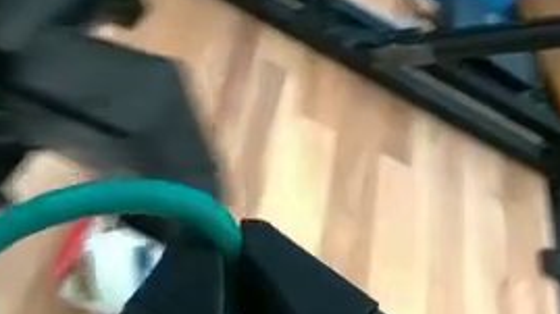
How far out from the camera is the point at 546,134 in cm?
72.0

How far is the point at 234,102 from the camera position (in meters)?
0.547

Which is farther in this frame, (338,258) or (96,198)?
(338,258)

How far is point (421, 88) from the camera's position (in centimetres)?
66.2

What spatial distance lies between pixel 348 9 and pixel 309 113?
0.139 meters

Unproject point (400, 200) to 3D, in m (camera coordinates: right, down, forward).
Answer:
(0.096, 0.036, 0.586)

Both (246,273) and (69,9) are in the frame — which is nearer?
(246,273)

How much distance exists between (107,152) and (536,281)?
0.549 meters

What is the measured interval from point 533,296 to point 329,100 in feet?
0.764

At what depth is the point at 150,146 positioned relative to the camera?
0.440ft

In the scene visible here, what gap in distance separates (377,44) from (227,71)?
148mm

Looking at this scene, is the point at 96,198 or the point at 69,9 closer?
the point at 96,198

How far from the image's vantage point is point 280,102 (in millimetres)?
575

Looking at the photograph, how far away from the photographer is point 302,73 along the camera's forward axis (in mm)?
613

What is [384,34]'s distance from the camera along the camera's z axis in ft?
2.068

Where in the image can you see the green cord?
(223,225)

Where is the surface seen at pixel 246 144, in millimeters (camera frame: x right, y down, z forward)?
(-28, -10, 531)

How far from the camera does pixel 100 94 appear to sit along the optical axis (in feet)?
0.439
